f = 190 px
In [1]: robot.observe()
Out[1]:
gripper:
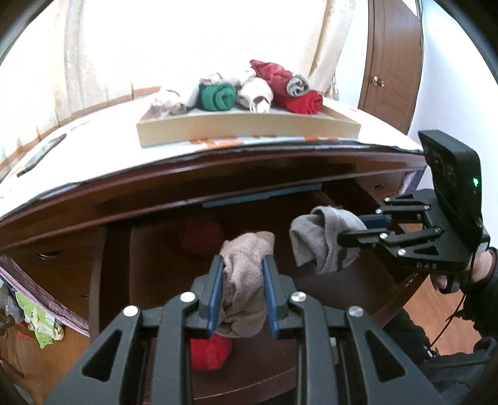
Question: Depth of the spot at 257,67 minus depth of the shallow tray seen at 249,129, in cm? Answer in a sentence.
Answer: The spot at 257,67 is more remote from the camera than the shallow tray seen at 249,129 by 10.7 cm.

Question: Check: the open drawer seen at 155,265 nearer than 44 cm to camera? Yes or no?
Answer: Yes.

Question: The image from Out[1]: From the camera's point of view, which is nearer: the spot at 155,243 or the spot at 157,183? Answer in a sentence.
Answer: Depth-wise, of the spot at 155,243 and the spot at 157,183, the nearer is the spot at 157,183.

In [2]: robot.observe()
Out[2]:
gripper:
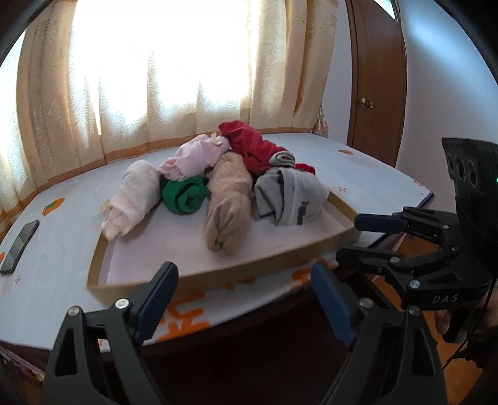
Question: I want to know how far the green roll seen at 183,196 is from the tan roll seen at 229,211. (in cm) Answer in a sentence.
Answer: The distance separating the green roll seen at 183,196 and the tan roll seen at 229,211 is roughly 7.9 cm.

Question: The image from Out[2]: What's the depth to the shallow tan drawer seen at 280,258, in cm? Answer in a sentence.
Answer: The camera's distance to the shallow tan drawer seen at 280,258 comes out to 16.4 cm.

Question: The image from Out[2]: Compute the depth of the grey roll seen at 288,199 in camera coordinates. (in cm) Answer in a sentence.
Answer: Along the camera's viewing axis, the grey roll seen at 288,199 is 21.3 cm out.

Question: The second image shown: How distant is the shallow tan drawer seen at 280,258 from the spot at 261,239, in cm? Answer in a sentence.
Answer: In the real scene, the spot at 261,239 and the shallow tan drawer seen at 280,258 are separated by 5.4 cm, point to point.

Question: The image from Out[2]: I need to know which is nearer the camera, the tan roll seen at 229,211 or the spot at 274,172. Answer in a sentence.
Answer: Between the tan roll seen at 229,211 and the spot at 274,172, the one that comes first in depth is the tan roll seen at 229,211.

